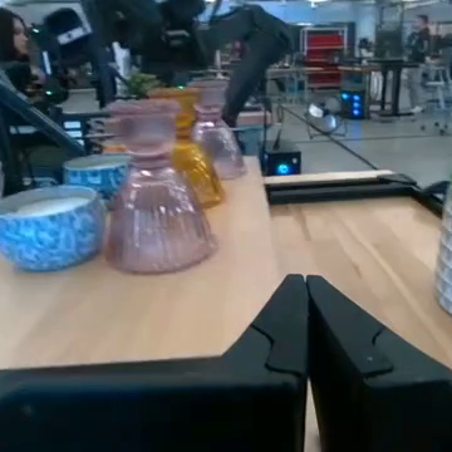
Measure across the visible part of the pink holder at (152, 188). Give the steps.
Actual size ≈ 9.5 cm
Edges: (161, 99), (161, 273)
Size in pixels = 273 − 99 = 174 px
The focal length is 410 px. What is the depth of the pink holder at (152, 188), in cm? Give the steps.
Distance from the camera = focal length × actual size / size in pixels = 410 × 9.5 / 174 = 22.4 cm
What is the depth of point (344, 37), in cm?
495.1
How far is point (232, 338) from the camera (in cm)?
17.3
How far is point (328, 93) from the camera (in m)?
5.235
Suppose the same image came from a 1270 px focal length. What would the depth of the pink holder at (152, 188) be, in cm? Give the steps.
Distance from the camera = focal length × actual size / size in pixels = 1270 × 9.5 / 174 = 69.3 cm
